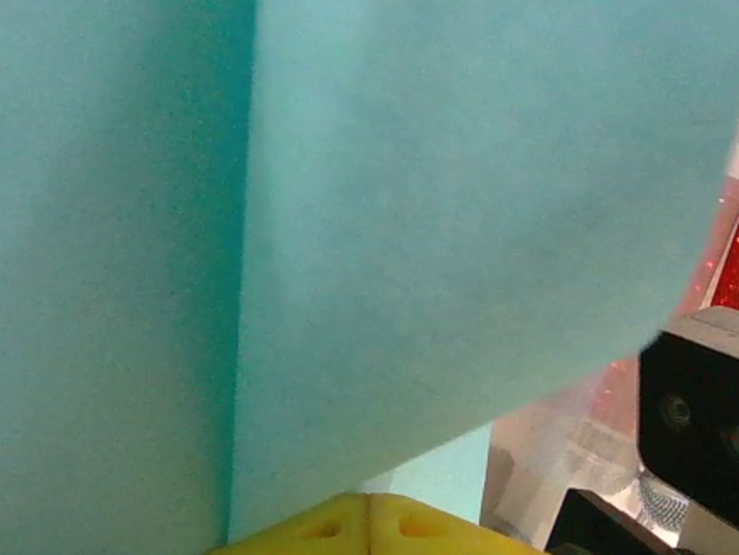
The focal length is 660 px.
If I'm looking through this camera, how far away is the spot at pixel [662, 172]?
74 millimeters
If I'm looking through this camera, how far away is the spot at pixel [534, 503]?
207 millimeters
If I'm looking through this camera, how far away is the spot at pixel [194, 375]?
62 millimeters
